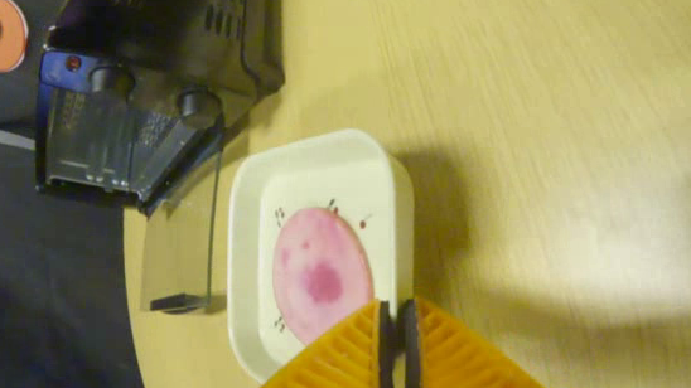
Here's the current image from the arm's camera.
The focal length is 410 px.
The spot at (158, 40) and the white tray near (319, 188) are 189 millimetres apart.
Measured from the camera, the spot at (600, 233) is 137 millimetres away.
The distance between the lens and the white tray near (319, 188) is 206 millimetres.
